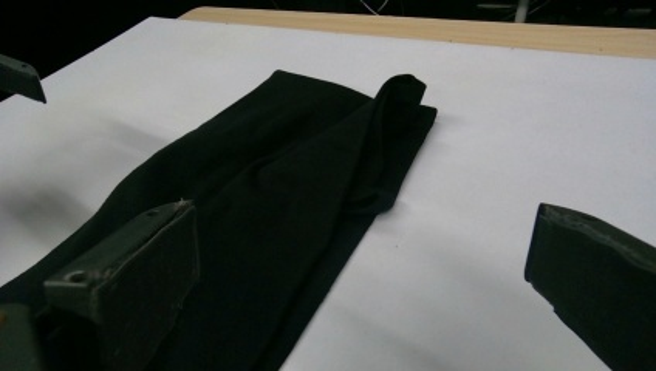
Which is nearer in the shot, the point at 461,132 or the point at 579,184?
the point at 579,184

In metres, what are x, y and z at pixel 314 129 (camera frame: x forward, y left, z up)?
(0.281, 0.011, 0.047)

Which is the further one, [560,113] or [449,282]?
[560,113]

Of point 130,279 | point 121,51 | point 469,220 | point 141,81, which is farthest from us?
point 121,51

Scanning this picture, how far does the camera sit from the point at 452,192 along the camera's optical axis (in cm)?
21.9

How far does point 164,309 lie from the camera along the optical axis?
0.071 m

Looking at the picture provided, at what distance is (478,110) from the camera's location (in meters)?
0.266

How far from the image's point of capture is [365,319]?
0.574 ft

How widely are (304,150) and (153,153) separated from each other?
0.526 ft

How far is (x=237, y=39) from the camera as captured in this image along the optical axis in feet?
1.510

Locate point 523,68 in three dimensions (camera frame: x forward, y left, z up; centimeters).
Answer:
(29.1, -17.1, 10.2)

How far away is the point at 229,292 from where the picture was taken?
19.7 cm

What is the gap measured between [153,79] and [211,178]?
0.243 meters

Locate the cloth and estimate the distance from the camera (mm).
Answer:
(294, 178), 247 mm

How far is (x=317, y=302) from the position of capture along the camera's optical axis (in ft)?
0.608

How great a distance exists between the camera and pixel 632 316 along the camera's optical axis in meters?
0.066

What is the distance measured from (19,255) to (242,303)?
0.198 metres

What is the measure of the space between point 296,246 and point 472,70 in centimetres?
22.9
